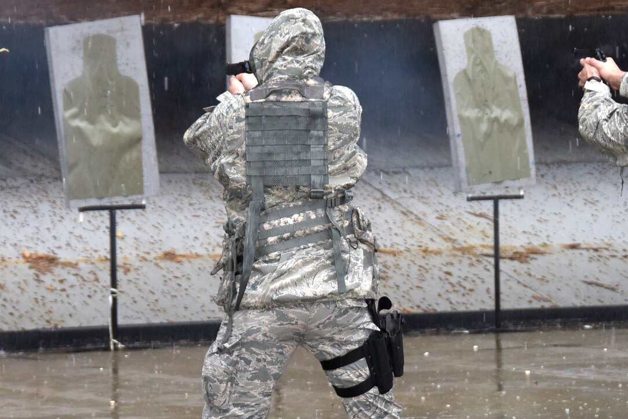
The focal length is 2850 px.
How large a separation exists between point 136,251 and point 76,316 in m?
1.58

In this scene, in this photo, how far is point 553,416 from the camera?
1329cm

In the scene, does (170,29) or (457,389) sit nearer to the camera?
(457,389)

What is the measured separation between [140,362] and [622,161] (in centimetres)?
883

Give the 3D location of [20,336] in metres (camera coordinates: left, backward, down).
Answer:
(1.90, -18.47, 0.82)

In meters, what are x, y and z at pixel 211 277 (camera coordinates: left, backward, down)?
(0.72, -20.18, 0.48)

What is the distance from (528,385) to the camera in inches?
595

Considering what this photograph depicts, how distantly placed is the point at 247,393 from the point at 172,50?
17.3 m

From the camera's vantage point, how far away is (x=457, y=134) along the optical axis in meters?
19.8

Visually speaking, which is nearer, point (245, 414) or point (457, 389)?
point (245, 414)

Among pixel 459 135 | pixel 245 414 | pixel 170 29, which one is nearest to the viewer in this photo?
pixel 245 414

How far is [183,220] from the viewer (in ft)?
70.3

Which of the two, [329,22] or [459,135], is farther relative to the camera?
[329,22]

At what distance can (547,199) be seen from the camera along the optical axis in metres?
23.2

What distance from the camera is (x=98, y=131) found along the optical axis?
18.8m

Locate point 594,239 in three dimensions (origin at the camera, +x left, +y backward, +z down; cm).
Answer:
(-215, -2191, 23)

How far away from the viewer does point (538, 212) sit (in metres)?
22.7

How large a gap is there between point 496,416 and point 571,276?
7.69m

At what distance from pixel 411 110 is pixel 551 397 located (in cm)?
1160

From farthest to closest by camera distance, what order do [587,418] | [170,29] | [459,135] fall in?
[170,29], [459,135], [587,418]

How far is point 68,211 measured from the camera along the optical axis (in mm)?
21273

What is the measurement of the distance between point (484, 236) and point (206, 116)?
1364cm

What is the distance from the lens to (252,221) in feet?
26.0
